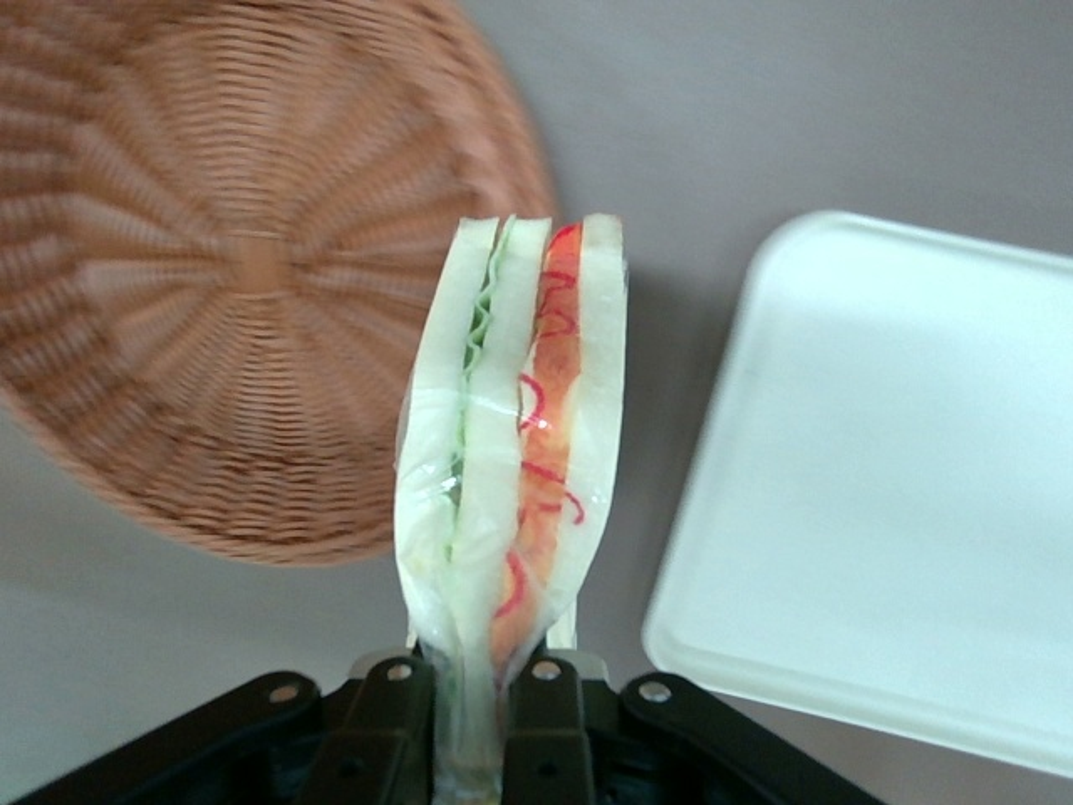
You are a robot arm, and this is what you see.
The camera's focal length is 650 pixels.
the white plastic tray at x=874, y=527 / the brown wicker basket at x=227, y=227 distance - 36.0 cm
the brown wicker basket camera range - 31.4 cm
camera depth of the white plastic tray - 33.8 cm
